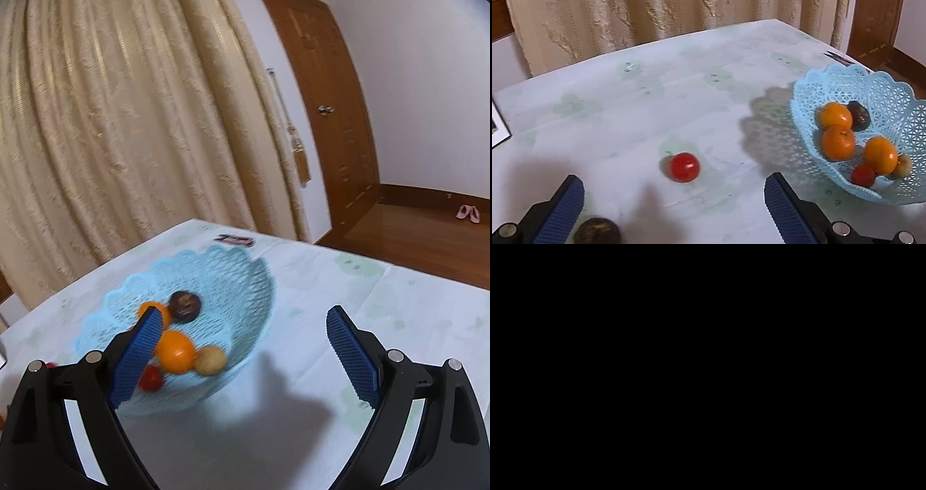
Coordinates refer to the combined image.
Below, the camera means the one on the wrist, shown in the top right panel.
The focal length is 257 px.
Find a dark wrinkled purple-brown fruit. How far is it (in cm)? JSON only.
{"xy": [860, 115], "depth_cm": 24.5}
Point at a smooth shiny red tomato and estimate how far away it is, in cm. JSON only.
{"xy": [684, 167], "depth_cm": 23.3}
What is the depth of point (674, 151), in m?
0.276
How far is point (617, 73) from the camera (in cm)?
41.5
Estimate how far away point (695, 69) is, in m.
0.406
